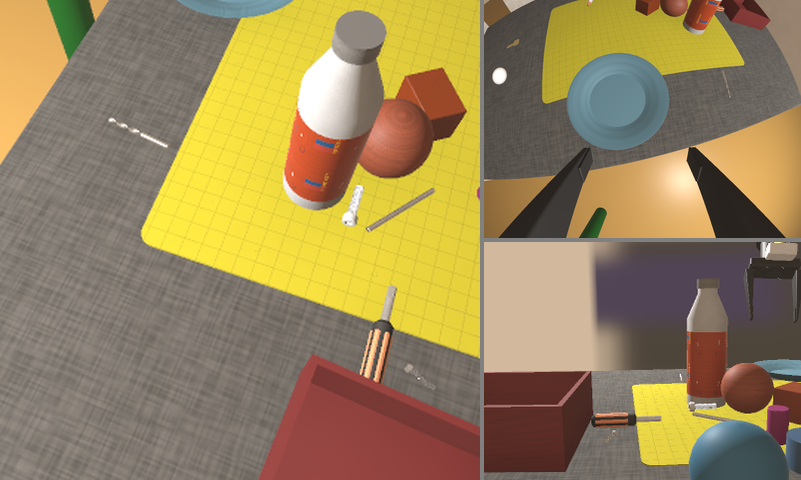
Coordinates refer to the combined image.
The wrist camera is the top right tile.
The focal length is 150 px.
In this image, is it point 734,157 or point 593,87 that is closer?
point 593,87

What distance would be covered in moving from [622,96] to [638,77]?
1.74 inches

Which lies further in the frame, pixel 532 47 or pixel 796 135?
pixel 796 135

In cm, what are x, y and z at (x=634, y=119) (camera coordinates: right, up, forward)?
(-1.3, 0.0, 23.2)

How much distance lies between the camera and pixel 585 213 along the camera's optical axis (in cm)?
91.8

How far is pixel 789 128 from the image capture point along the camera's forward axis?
1239 mm

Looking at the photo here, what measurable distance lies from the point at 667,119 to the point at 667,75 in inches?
3.23

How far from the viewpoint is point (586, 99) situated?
231mm

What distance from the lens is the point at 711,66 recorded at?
0.27 meters

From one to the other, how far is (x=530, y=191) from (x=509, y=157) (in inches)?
44.75

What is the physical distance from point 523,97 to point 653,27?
31.6cm

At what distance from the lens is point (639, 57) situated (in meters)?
0.24

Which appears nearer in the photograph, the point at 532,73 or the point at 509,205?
the point at 532,73

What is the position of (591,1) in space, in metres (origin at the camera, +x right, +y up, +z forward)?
(-0.136, 0.310, 0.286)

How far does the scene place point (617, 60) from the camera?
0.794ft

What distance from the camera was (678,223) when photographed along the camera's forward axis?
95.4 cm

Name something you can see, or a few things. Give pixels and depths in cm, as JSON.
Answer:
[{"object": "key", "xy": [514, 43], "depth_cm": 25.2}, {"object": "block", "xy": [647, 6], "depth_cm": 26.4}, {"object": "plate", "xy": [617, 101], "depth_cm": 23.6}, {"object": "bin", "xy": [745, 14], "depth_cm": 28.8}, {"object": "ball", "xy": [674, 7], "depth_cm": 25.1}]

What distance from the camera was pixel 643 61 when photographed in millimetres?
241
